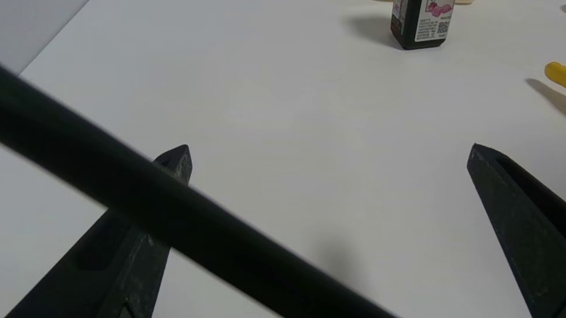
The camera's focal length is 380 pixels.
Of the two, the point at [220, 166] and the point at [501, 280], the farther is the point at [220, 166].
